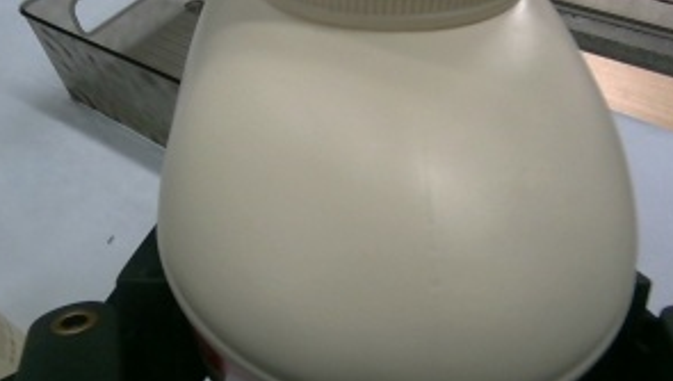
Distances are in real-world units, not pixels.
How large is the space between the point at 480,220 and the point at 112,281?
268 millimetres

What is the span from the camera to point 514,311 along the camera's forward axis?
58 millimetres

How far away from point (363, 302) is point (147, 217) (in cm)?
27.7

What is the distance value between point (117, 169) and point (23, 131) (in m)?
0.087

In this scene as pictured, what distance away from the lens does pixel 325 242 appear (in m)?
0.057

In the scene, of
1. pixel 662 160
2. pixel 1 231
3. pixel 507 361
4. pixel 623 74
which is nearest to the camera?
pixel 507 361

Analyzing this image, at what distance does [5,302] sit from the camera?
0.882 ft

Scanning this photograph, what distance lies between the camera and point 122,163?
331 millimetres

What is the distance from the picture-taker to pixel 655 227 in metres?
0.309

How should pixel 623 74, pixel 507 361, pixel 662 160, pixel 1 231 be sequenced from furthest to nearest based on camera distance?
1. pixel 623 74
2. pixel 662 160
3. pixel 1 231
4. pixel 507 361

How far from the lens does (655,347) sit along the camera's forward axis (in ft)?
0.232

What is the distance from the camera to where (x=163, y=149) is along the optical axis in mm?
340

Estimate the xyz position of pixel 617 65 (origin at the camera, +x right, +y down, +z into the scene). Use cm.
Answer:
(24.2, -10.8, 44.0)

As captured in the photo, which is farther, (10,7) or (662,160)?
(10,7)

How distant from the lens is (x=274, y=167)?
6.0 centimetres

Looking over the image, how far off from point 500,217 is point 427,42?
0.024m

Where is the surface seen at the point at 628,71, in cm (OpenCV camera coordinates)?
(24.8, -10.1, 43.4)

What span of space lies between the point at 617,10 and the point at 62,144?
5.585 feet

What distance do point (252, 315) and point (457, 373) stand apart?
2.5cm

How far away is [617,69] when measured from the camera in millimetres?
435

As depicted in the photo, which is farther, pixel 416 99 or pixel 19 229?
pixel 19 229

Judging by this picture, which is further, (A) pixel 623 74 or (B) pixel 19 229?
(A) pixel 623 74

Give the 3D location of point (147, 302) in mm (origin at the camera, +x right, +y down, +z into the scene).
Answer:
(-29, 17, 73)
